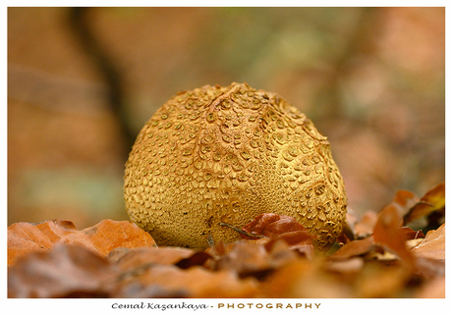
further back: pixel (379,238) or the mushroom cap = The mushroom cap.
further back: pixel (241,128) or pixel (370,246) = Pixel (241,128).
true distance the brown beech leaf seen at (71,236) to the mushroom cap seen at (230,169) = 5.0 cm.
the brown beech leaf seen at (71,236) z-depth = 17.2 cm.
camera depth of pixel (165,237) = 18.4 cm.
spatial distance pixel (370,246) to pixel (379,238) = 0.3 cm.
